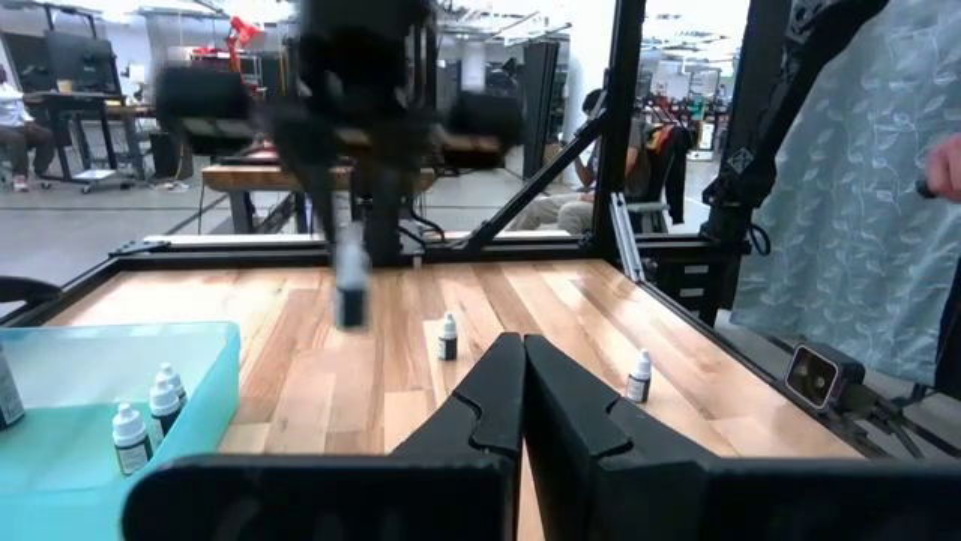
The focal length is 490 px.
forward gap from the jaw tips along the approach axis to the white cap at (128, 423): 17.2 cm.
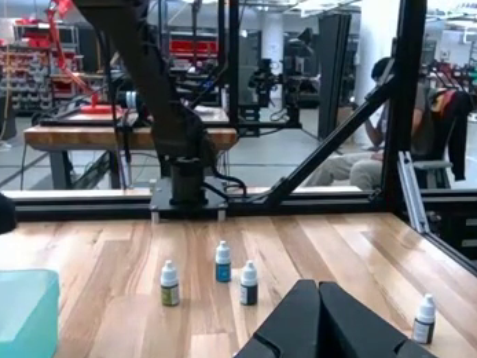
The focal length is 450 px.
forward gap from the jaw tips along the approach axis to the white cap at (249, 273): 34.9 cm.
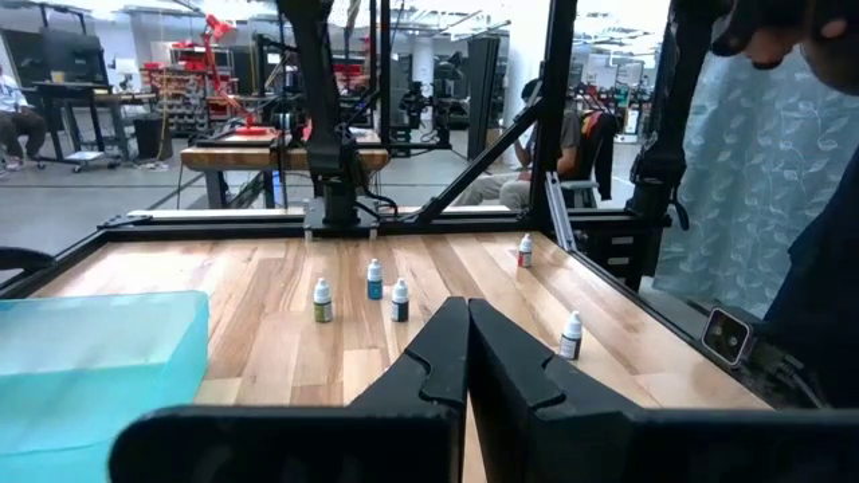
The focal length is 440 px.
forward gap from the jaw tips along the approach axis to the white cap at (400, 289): 34.9 cm.
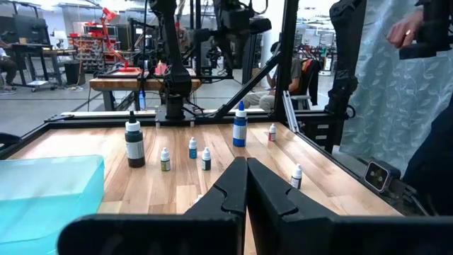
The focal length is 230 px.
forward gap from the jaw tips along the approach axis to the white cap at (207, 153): 34.9 cm.
